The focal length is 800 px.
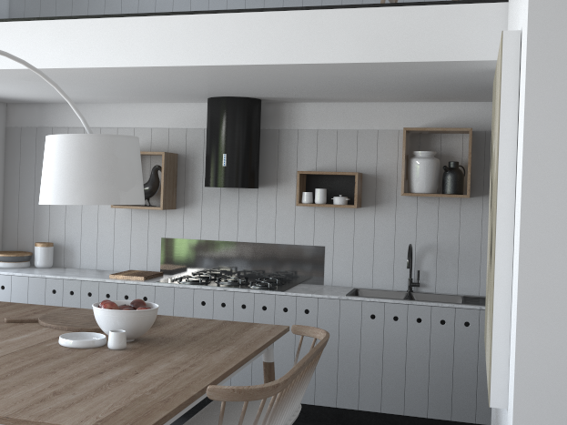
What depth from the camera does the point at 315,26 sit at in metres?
4.27

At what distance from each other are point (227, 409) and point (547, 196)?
1.94 meters

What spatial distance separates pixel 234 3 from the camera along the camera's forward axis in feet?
14.6

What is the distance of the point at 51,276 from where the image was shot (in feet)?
20.1

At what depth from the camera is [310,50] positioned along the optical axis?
14.0ft

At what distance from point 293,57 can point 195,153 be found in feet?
7.52

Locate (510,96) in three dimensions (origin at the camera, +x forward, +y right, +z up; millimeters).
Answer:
(2655, 724, 376)

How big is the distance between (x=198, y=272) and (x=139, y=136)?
1.23 metres

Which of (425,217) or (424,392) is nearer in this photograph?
(424,392)

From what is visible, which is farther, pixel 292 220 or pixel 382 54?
pixel 292 220

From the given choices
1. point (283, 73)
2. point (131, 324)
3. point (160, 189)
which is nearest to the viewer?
point (131, 324)

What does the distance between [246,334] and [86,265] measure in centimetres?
303

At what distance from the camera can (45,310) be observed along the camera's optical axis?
4469 mm

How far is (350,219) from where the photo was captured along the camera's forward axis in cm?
617

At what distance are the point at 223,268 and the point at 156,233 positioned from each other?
64 centimetres

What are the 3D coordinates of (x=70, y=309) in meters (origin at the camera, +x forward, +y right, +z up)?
(4.54, -1.22, -0.56)

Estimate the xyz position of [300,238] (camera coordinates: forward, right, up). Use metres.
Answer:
(6.26, 0.13, -0.20)

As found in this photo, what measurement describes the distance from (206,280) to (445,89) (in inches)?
87.7

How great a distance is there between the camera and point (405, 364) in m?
5.54

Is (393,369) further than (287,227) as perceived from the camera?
No

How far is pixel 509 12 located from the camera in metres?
3.92

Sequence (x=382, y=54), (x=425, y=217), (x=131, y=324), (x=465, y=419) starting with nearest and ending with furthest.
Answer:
(x=131, y=324) → (x=382, y=54) → (x=465, y=419) → (x=425, y=217)

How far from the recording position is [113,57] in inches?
179
